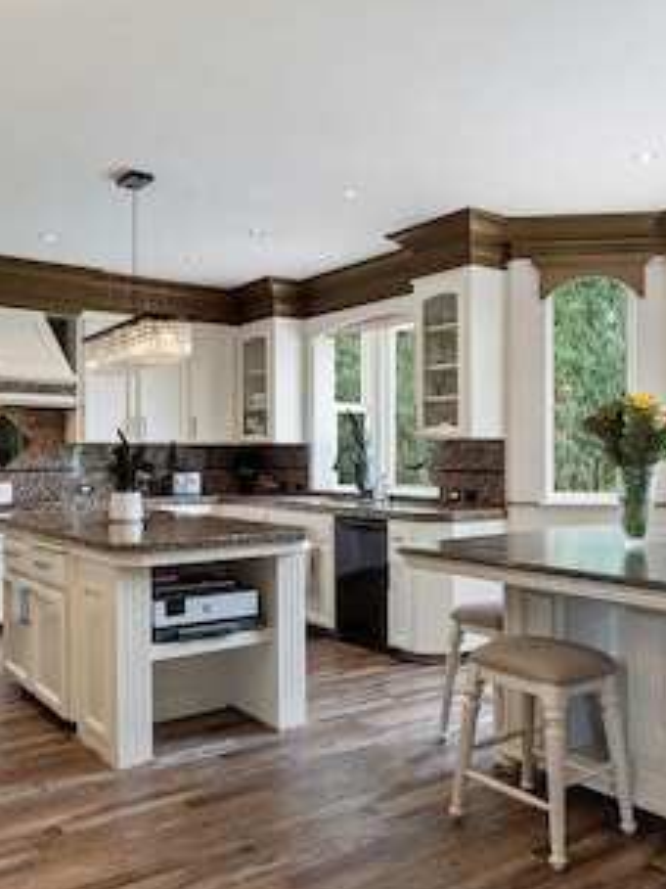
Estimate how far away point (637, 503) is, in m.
3.422
